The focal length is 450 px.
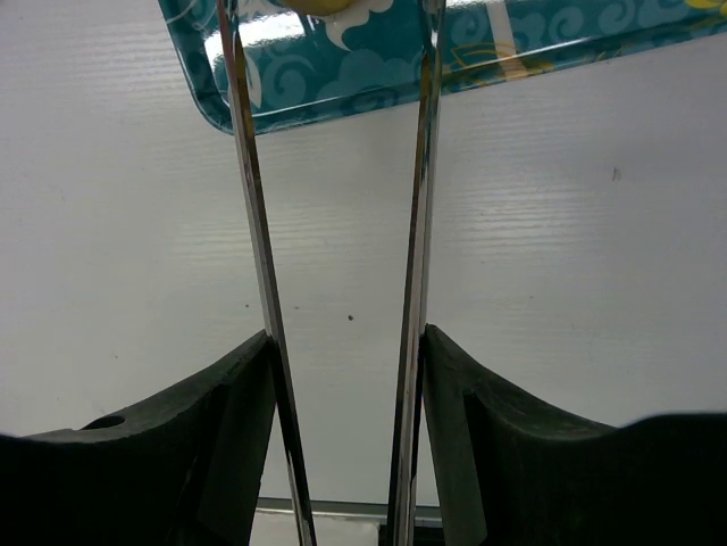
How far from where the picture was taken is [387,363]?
282 millimetres

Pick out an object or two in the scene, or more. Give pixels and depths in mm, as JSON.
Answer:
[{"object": "table", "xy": [545, 284], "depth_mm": 248}]

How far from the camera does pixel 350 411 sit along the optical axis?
0.993 feet

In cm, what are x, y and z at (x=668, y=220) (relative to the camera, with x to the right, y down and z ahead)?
(15.4, -2.8, 22.6)

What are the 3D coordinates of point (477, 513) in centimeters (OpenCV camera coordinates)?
(1.7, 3.6, 6.8)

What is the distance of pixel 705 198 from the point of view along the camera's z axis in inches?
8.62

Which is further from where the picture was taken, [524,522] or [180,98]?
[180,98]

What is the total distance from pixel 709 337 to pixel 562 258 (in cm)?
9.9

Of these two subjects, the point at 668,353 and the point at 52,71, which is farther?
the point at 668,353

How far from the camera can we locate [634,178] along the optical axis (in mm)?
218

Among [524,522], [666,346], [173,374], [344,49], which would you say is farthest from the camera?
[173,374]

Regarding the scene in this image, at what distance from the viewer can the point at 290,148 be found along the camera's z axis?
230mm

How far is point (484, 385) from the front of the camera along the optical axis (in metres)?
0.09

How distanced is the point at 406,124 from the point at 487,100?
0.04 metres

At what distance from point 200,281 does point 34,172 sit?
109 millimetres

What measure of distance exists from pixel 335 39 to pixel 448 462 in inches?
7.32

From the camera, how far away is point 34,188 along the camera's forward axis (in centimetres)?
25.5

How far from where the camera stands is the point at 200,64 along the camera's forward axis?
0.691ft
